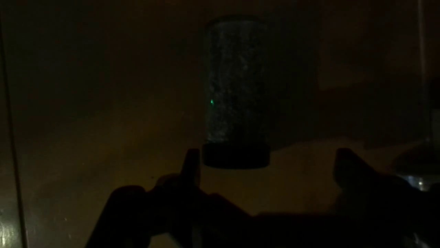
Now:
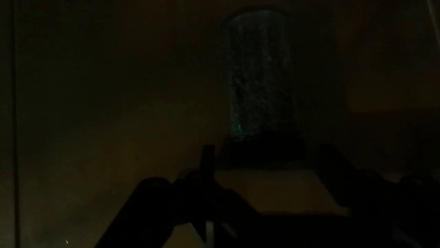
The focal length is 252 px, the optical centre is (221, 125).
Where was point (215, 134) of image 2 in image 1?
[199, 130]
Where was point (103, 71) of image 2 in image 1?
[93, 64]
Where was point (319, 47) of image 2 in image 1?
[303, 51]
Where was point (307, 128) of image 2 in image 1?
[284, 129]
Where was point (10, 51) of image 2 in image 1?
out of view
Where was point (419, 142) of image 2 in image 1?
[382, 147]
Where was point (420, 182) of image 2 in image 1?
on the gripper
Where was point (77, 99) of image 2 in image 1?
[67, 90]
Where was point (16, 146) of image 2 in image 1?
[12, 133]
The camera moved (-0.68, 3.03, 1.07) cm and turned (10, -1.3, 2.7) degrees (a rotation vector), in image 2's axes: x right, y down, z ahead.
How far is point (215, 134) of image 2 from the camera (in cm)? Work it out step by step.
Same point in image 1: (199, 130)
Lens distortion: small
With the camera's turn undone = (199, 130) rotated by (-10, 1.3, -2.7) degrees = (206, 175)
Parallax in y = 175 - 134 = 41 px
Pixels from centre = 175 - 125 = 50 px
Depth = (focal length · move down - pixels from centre · move ahead) / parallax = (252 · 3.03 - 50 · 1.07) / 41 = (763.56 - 53.5) / 41 = 710.06 / 41 = 17.3 cm
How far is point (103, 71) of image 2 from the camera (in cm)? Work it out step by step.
Same point in image 1: (93, 64)
Lens distortion: small
With the camera's turn undone = (93, 64) rotated by (-10, 1.3, -2.7) degrees = (101, 115)
Parallax in y = 115 - 71 = 44 px
Pixels from centre = 115 - 125 = -10 px
Depth = (focal length · move down - pixels from centre · move ahead) / parallax = (252 · 3.03 - (-10) · 1.07) / 44 = (763.56 - (-10.7)) / 44 = 774.26 / 44 = 17.6 cm
